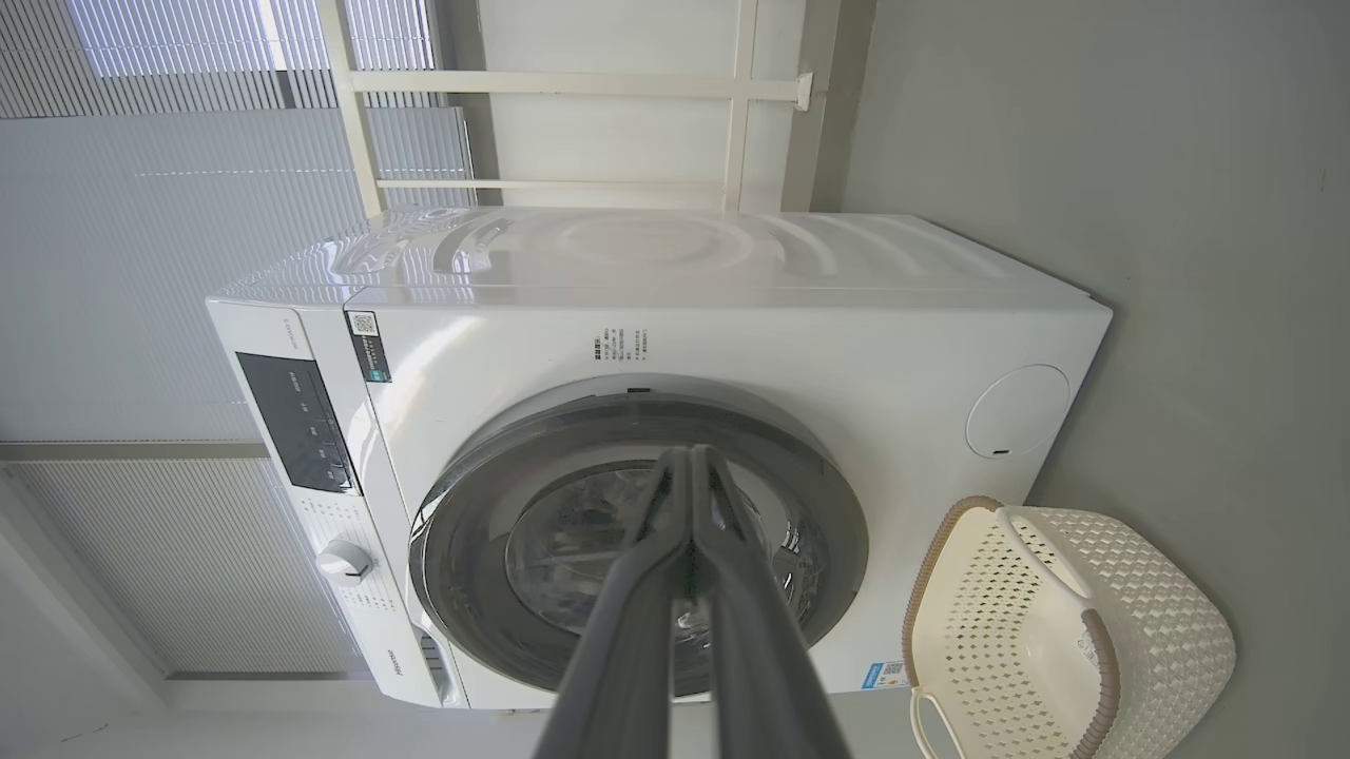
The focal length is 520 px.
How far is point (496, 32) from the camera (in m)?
0.955
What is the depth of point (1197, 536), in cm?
38.8
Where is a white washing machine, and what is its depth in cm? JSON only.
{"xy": [480, 351], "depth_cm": 41.1}
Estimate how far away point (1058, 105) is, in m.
0.520
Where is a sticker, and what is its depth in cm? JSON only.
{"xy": [363, 328], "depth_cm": 39.4}
